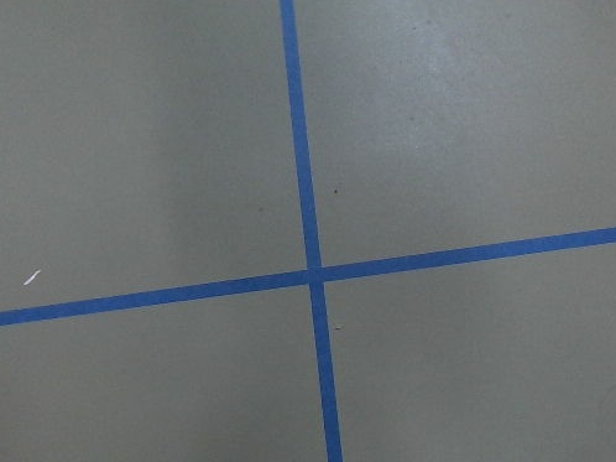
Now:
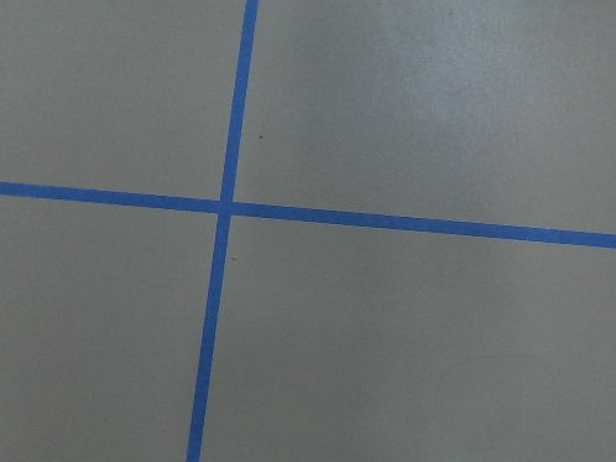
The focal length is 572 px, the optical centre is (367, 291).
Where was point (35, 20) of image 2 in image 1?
[63, 123]
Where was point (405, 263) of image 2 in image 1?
[524, 291]
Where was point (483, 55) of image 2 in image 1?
[551, 52]
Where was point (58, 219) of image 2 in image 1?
[137, 329]
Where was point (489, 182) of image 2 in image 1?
[593, 184]
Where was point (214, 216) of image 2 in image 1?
[306, 287]
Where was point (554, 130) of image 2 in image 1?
out of view
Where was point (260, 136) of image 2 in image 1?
[334, 192]
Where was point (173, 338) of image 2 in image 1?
[293, 430]
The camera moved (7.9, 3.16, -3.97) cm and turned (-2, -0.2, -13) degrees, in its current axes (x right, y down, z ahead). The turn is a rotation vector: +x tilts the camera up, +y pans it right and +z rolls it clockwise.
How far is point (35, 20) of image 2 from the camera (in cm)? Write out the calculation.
In image 1: (63, 123)
Lens distortion: small
Corrected for the turn = (63, 123) rotated by (2, 0.2, 13) degrees = (110, 37)
Parallax in x = 110 − 35 = 75 px
Pixels from centre = 110 − 367 = -257 px
Depth = (focal length × move right − pixels from centre × move ahead) / parallax = (572 × 7.9 − (-257) × (-3.97)) / 75 = (4518.8 − 1020.29) / 75 = 3498.51 / 75 = 46.6 cm
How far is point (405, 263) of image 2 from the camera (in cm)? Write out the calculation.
In image 1: (524, 291)
Lens distortion: small
Corrected for the turn = (524, 291) rotated by (2, 0.2, 13) degrees = (524, 307)
Parallax in x = 524 − 405 = 119 px
Pixels from centre = 524 − 367 = 157 px
Depth = (focal length × move right − pixels from centre × move ahead) / parallax = (572 × 7.9 − 157 × (-3.97)) / 119 = (4518.8 − (-623.29)) / 119 = 5142.09 / 119 = 43.2 cm
